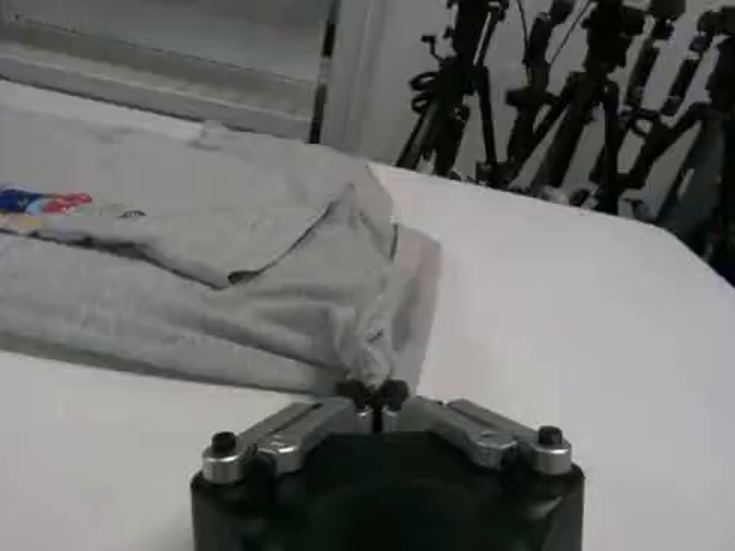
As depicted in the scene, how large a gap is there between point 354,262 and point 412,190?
21.6 centimetres

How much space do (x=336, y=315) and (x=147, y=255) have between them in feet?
0.410

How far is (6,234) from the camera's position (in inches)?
11.19

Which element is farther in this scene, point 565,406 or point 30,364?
point 565,406

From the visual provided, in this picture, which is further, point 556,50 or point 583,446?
point 556,50

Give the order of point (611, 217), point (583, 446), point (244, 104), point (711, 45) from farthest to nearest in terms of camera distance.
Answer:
point (711, 45), point (244, 104), point (611, 217), point (583, 446)

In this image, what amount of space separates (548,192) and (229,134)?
2.571 ft

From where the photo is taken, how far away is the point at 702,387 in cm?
30.3

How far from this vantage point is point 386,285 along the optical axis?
302 millimetres

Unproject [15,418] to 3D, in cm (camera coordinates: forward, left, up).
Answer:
(18.4, 13.5, -5.5)

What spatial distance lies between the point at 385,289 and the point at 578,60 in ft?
4.106

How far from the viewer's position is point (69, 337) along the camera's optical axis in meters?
0.228

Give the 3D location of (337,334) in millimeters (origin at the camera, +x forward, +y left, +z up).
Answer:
(238, 15, -28)

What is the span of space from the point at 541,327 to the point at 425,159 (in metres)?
0.815

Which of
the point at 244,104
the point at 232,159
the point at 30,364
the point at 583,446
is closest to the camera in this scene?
the point at 30,364

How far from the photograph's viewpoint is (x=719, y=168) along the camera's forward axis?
3.446 ft

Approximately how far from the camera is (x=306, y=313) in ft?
0.830

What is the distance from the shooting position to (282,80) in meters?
1.233

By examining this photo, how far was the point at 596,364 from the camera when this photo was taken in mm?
301

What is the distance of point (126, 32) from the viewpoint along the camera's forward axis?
1251mm

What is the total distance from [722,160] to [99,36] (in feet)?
4.915

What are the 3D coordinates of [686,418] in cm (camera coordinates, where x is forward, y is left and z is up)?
(27.2, -17.6, -7.9)

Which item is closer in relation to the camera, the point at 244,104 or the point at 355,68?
the point at 244,104
